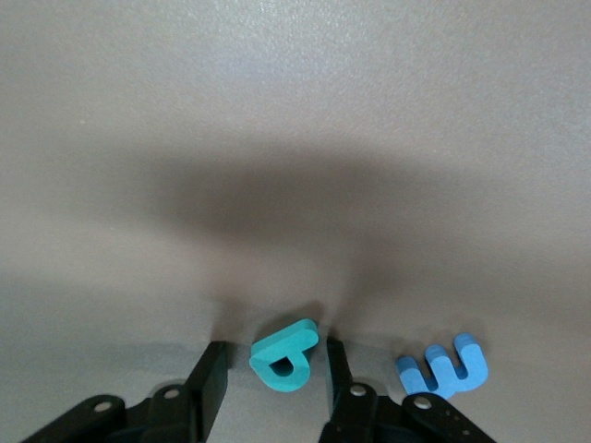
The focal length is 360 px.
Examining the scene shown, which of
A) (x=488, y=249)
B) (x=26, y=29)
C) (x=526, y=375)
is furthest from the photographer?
(x=526, y=375)

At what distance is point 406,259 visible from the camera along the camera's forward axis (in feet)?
0.462

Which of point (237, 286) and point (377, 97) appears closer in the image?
point (377, 97)

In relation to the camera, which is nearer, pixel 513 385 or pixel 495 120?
pixel 495 120

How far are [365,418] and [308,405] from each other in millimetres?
73

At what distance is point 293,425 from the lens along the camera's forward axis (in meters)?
0.168

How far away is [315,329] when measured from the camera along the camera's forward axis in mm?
145

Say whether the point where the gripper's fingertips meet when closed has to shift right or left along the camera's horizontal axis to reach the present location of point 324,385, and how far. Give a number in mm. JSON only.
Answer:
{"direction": "right", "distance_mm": 22}

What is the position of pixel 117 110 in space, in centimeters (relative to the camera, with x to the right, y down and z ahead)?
(-6.1, -3.9, 12.0)

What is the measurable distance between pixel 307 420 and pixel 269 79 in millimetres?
149

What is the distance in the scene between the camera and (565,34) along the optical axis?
0.116m

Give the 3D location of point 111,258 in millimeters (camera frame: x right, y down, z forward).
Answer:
(-72, 13, 137)

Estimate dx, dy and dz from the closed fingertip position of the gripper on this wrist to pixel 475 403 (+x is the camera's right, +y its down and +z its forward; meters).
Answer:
(0.093, 0.022, 0.002)

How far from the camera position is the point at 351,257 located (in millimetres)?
140

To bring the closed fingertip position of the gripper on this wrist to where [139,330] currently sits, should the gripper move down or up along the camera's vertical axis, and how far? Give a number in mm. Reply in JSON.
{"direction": "up", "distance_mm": 18}

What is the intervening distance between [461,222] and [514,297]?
4.3 centimetres

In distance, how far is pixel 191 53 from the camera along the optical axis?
11.5 cm

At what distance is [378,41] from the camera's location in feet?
0.377

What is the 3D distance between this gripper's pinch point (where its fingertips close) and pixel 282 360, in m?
0.012

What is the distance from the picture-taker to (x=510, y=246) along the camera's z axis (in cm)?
14.0

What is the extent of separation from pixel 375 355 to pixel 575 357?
91 millimetres

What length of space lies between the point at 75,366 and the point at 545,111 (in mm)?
211

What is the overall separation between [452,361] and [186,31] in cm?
16.6

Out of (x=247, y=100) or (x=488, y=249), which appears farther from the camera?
(x=488, y=249)

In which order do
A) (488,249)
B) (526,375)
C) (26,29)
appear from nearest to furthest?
(26,29), (488,249), (526,375)

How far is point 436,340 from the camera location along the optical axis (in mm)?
154

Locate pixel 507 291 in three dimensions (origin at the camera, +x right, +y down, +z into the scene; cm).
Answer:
(8.7, 2.7, 14.7)
